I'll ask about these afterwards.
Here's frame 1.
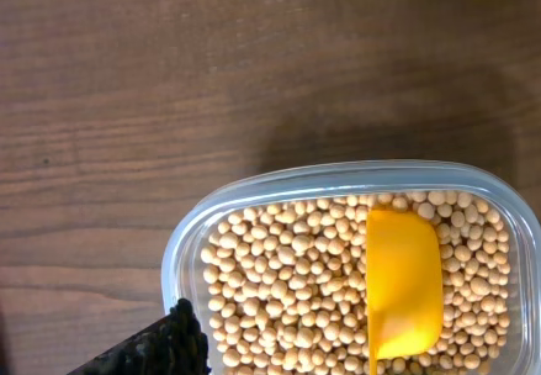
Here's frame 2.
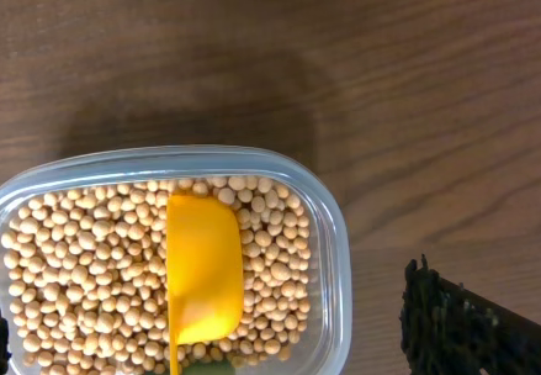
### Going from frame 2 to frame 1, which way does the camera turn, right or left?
left

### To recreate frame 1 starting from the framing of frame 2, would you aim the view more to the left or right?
left

